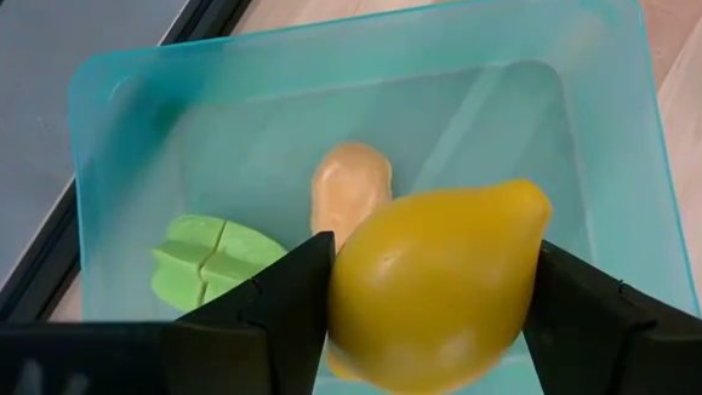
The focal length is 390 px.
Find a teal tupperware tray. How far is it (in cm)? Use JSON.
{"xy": [621, 116], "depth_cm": 22.2}
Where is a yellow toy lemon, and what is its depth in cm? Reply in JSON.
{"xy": [434, 280], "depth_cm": 7.5}
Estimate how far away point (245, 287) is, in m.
0.070
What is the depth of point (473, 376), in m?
0.082
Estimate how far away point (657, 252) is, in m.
0.213
